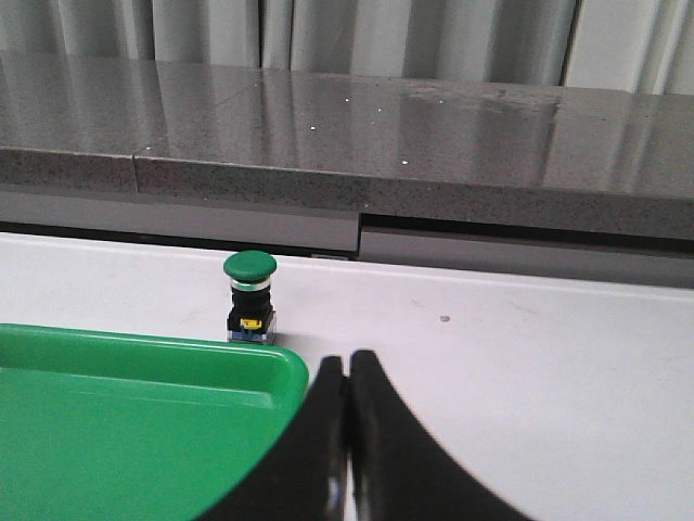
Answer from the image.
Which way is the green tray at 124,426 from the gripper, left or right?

left

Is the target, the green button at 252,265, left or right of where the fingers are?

left

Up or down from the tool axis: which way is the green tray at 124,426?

down

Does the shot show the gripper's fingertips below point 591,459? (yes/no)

no

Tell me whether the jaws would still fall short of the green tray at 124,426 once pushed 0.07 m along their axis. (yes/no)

yes

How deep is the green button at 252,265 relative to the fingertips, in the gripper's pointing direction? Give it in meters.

0.255 m

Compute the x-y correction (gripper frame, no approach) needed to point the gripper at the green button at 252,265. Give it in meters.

0.071 m to the left; 0.075 m down

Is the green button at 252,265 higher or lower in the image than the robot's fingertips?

higher

